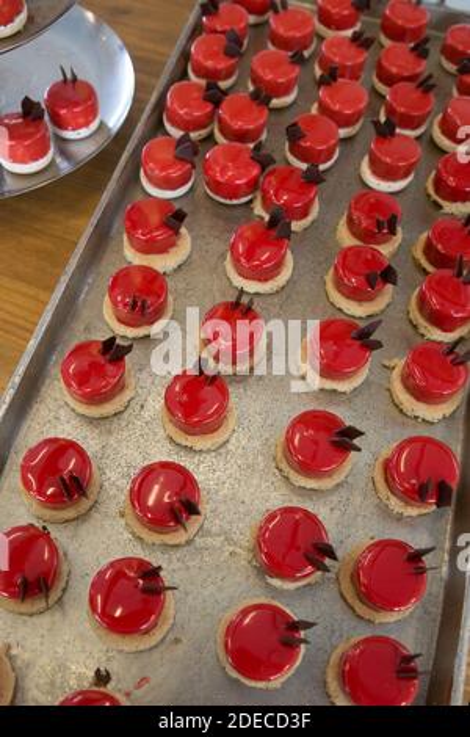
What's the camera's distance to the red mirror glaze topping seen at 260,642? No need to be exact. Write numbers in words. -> twenty-four inches
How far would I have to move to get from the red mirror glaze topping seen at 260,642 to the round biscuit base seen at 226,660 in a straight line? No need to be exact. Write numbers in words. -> one inch
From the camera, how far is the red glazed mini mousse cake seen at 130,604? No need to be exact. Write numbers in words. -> twenty-four inches
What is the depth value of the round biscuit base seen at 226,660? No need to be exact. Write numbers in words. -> twenty-four inches
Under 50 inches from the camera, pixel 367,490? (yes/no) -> yes
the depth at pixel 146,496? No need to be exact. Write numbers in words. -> twenty-five inches
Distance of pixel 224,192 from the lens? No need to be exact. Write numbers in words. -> thirty-one inches
